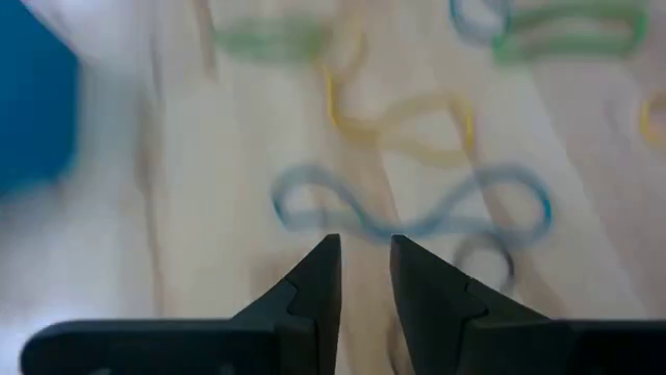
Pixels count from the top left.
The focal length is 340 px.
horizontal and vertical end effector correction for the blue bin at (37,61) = Left 206 millimetres / up 60 millimetres
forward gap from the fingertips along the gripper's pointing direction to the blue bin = 136 millimetres
